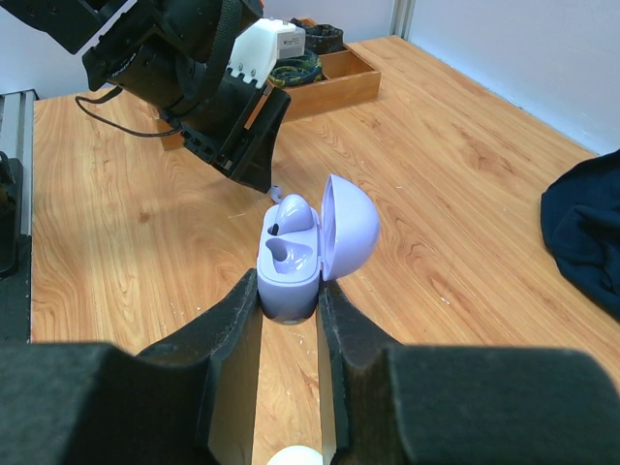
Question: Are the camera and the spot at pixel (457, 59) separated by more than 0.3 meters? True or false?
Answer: true

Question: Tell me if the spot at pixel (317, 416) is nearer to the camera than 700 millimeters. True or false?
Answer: true

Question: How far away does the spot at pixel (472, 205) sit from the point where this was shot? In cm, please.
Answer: 45 centimeters

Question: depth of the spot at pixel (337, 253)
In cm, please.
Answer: 11 centimeters

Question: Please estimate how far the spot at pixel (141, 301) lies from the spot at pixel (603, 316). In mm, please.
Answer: 430 millimeters

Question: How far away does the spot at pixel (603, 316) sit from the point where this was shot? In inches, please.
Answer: 14 inches

